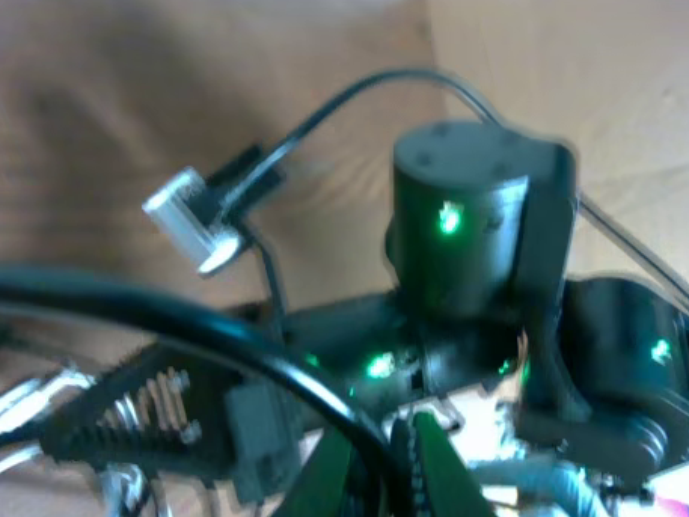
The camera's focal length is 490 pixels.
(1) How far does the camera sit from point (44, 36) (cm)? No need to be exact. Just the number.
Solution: 29
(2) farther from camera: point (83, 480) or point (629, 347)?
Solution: point (83, 480)
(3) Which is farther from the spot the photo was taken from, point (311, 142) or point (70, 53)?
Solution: point (311, 142)
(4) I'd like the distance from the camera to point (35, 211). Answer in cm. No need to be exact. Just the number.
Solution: 28
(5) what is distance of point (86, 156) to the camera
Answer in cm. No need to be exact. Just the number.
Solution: 31
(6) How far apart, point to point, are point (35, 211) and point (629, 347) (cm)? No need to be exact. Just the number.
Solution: 30
